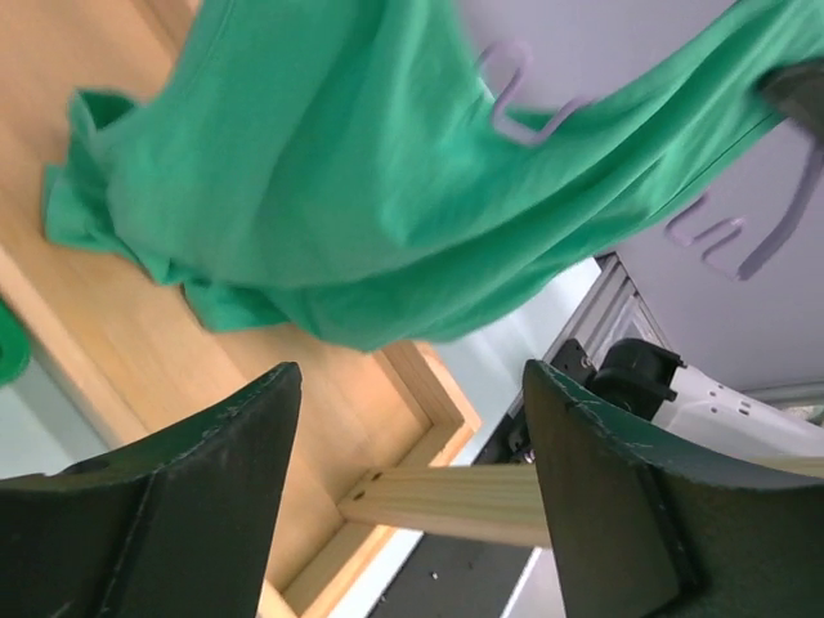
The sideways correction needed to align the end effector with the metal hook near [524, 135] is 54 mm right.
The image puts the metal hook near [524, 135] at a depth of 241 mm.
